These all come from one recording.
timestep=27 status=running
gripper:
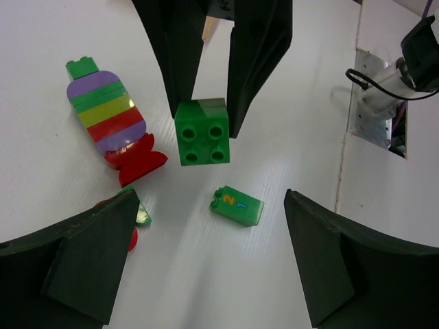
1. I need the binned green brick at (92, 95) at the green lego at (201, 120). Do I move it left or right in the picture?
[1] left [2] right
[2] right
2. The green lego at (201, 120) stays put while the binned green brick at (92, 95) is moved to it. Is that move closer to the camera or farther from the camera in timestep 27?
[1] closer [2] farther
[1] closer
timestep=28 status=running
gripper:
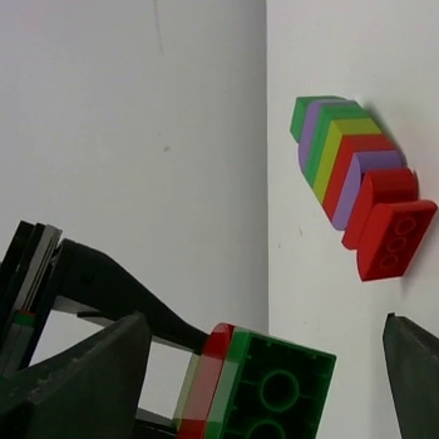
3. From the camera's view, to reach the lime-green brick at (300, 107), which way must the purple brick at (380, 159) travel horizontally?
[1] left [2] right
[1] left
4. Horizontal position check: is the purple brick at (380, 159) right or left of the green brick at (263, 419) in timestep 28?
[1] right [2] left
[1] right
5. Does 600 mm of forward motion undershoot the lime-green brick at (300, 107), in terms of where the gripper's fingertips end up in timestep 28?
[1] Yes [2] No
[2] No
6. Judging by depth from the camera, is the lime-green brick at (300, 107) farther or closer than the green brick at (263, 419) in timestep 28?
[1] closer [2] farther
[2] farther
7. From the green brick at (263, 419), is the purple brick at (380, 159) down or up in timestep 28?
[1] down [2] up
[2] up
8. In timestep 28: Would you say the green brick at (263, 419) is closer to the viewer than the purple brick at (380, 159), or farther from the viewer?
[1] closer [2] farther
[1] closer
